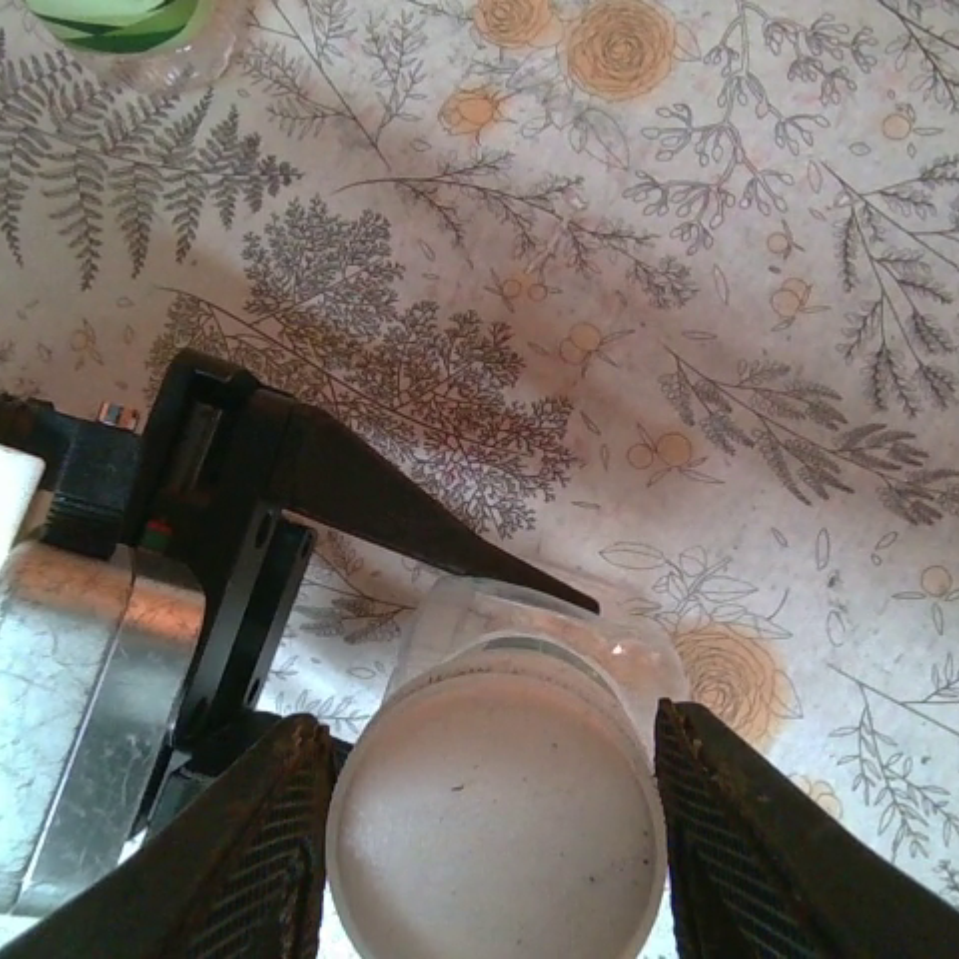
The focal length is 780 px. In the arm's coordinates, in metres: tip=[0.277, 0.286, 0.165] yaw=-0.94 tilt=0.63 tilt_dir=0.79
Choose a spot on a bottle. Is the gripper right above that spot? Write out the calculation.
Bottle: pixel (158, 48)
Going straight down, the gripper lands at: (494, 747)
Error right in the image ≈ -0.121 m
Error up in the image ≈ 0.204 m
Image right, in the arm's axes = (cos(yaw), sin(yaw)) = (cos(-0.94), sin(-0.94)) = (0.590, -0.808)
Image up, in the arm's axes = (-sin(yaw), cos(yaw)) = (0.808, 0.590)
Move = error right * image right + error up * image up = -0.121 * (0.590, -0.808) + 0.204 * (0.808, 0.590) = (0.093, 0.218) m
Goal = tip + move = (0.277, 0.286) + (0.093, 0.218) = (0.370, 0.504) m
Distance to move = sqrt(0.093^2 + 0.218^2) = 0.237 m
Lined up (within 0.02 m)? 0.237 >= 0.02, so no
